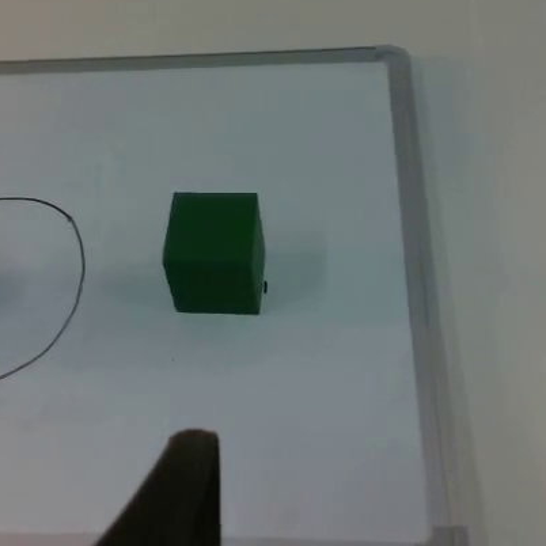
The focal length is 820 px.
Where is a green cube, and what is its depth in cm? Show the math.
Location: (212, 249)
Edges: (213, 193), (213, 313)
Span in pixels = 313 - 193 = 120 px
Actual span ≈ 6.7 cm
Distance = focal length * actual span / span in pixels = 820 * 6.7 / 120 = 45.8 cm
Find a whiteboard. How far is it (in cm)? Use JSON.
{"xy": [303, 385], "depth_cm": 43.6}
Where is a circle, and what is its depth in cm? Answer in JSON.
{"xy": [14, 272], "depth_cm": 50.6}
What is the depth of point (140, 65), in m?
0.627
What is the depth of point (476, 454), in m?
0.405
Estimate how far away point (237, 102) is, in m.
0.588
